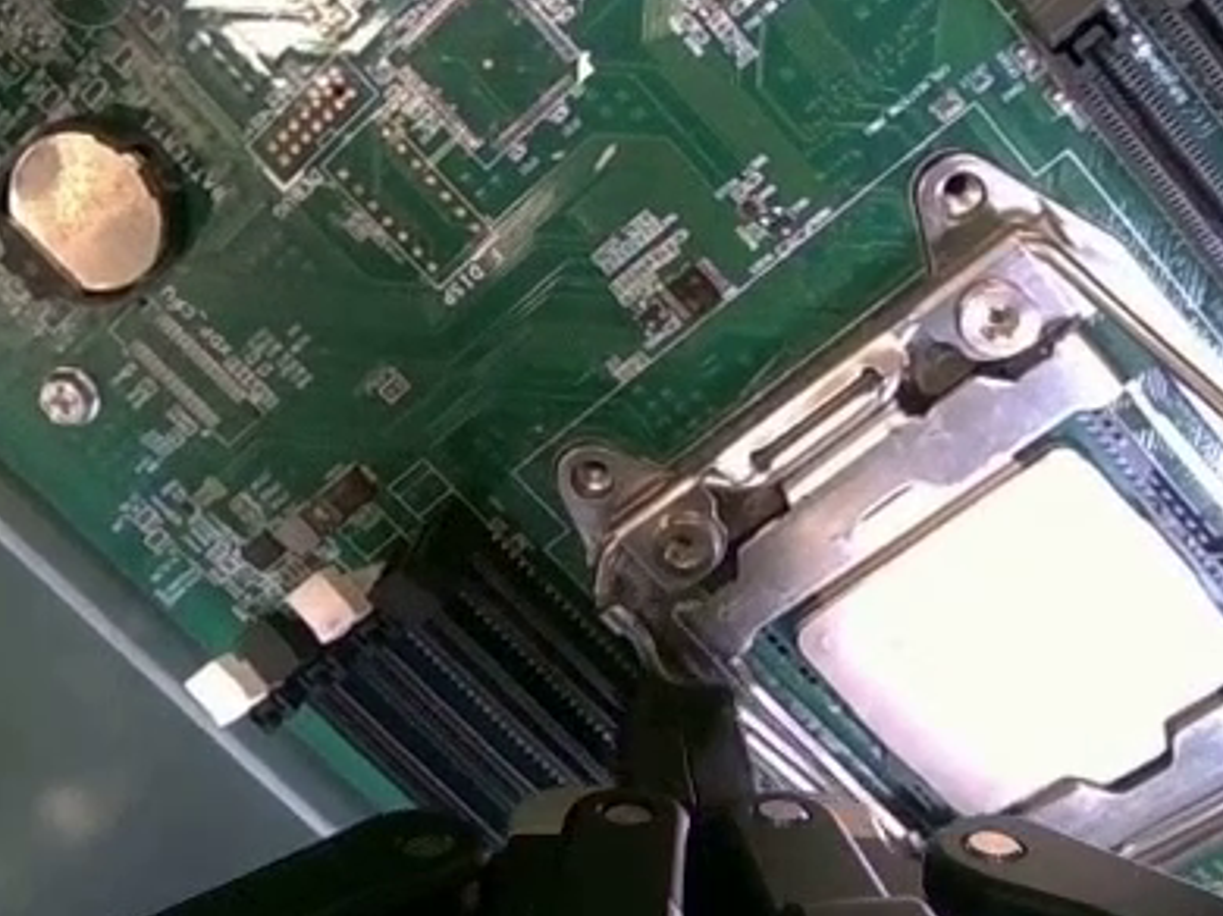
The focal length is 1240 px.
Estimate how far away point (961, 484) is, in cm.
14.4
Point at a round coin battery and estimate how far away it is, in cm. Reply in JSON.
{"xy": [86, 208], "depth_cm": 15.0}
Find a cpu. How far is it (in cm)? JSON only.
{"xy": [1023, 638], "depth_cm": 14.9}
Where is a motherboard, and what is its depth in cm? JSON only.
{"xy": [522, 79], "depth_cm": 14.2}
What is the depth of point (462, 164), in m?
0.146
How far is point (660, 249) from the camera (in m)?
0.146
